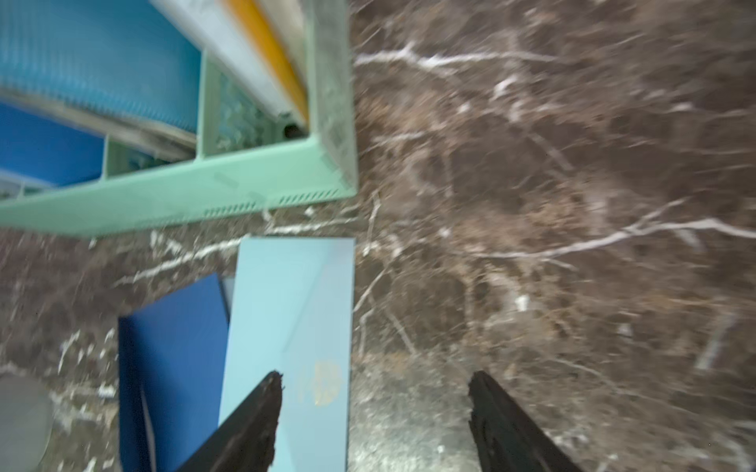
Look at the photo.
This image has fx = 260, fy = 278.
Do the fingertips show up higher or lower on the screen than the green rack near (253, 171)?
lower

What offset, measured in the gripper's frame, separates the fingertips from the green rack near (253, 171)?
left: 0.087m, up: 0.044m, forward: 0.121m

